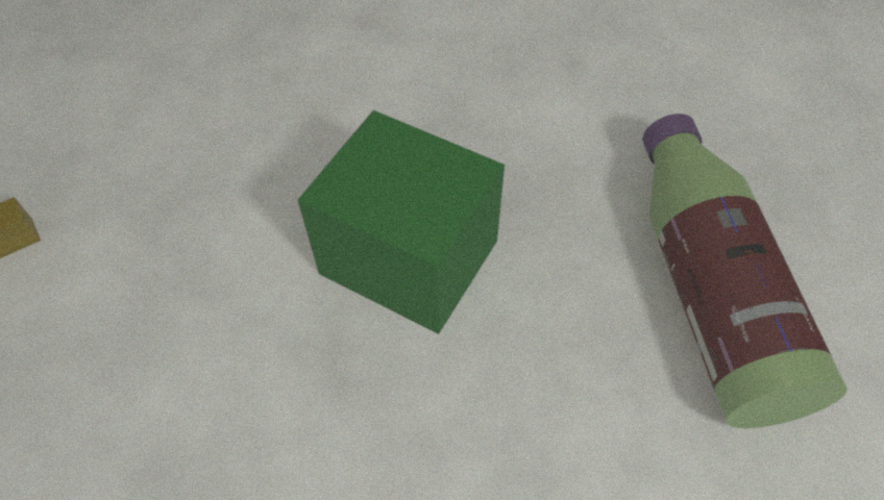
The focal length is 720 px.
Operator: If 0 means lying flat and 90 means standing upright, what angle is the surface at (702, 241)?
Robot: 40 deg
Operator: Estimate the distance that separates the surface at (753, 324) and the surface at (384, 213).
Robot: 17 cm
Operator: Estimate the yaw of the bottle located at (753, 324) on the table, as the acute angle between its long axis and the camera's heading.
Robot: 7 deg
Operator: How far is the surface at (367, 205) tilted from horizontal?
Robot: 0 deg
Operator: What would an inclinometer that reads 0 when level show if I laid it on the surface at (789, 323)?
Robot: 7 deg
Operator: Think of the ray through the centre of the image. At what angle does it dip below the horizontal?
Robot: 57 deg
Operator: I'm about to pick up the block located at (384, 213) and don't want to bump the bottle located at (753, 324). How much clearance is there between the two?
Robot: 8 cm
